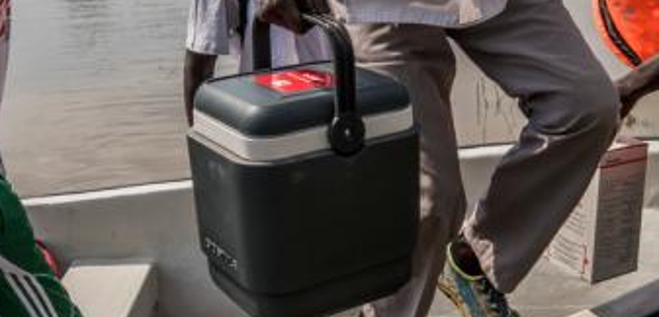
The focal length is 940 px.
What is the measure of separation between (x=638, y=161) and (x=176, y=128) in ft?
37.0

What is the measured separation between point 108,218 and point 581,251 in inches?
62.8

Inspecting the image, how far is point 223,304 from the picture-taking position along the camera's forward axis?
3.34 m

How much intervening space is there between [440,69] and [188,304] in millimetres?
1891

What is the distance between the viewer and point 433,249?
5.62 feet

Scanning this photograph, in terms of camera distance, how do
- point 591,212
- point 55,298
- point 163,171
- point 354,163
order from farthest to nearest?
point 163,171 > point 591,212 > point 55,298 > point 354,163

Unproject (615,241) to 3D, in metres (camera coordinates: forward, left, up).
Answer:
(2.76, -0.85, -0.25)

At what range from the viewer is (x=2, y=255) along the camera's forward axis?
2087mm

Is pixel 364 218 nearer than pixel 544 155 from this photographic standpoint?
Yes

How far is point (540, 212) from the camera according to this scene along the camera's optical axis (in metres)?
1.75

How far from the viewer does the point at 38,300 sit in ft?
6.99

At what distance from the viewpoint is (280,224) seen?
52.1 inches

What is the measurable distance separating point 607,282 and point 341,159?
6.95 ft

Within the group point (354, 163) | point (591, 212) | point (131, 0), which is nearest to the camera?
point (354, 163)

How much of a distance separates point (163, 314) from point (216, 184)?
81.9 inches

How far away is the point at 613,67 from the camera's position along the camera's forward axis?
765cm

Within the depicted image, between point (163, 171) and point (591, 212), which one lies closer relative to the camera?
point (591, 212)

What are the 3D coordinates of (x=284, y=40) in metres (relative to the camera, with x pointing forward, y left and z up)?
(2.55, 0.12, 0.32)

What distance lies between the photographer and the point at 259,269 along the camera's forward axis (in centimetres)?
135

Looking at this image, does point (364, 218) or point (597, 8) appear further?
point (597, 8)

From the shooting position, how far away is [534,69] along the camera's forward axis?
166cm

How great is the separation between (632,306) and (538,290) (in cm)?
106

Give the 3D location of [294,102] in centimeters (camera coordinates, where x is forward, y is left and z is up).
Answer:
(132, 5, 8)
